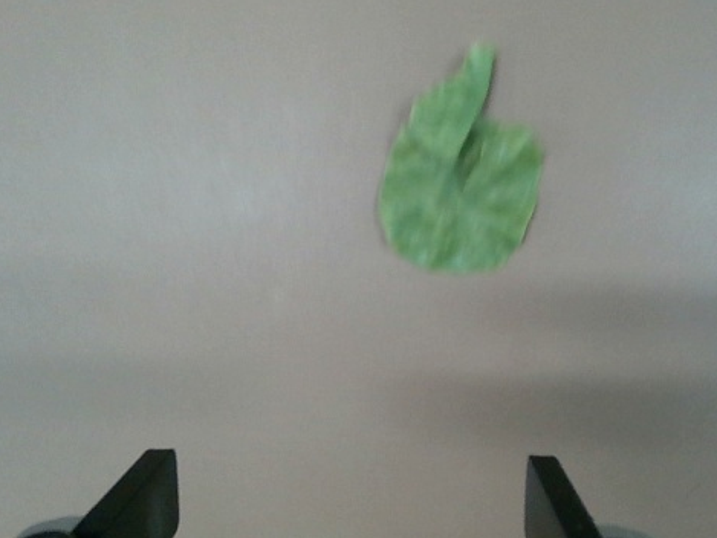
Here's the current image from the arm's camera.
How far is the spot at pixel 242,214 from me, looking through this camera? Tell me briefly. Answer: 413 millimetres from the camera.
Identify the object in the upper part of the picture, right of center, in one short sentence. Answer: It is a green, leaf-like piece that looks like lettuce.
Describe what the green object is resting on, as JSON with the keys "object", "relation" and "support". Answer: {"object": "green leaf", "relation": "on", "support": "plain grayish-beige surface"}
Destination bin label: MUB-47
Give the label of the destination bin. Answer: The label is MUB-47.
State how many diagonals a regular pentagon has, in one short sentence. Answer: A regular pentagon has five diagonals.
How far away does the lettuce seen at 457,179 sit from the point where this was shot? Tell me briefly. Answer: Close to 391 millimetres.
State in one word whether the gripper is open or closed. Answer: Open
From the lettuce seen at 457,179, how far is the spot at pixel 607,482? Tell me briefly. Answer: 230 millimetres
